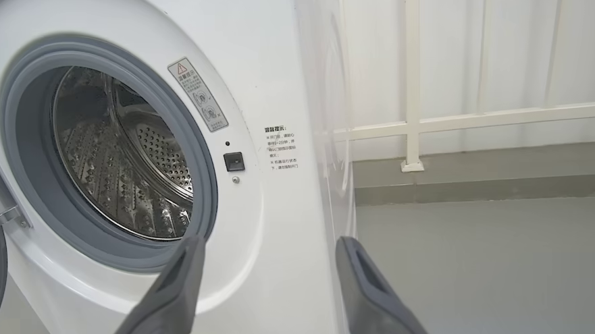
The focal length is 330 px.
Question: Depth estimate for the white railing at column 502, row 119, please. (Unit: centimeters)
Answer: 100.2 centimeters

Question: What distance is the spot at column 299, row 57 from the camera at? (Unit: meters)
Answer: 0.284 meters

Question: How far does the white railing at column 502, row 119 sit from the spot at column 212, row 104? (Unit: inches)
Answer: 37.2 inches

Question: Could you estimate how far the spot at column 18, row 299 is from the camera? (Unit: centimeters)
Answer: 85.1 centimeters

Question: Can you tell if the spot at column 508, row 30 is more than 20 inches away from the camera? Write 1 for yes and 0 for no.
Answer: 1

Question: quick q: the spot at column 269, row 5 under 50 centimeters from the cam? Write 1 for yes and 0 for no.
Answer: 1

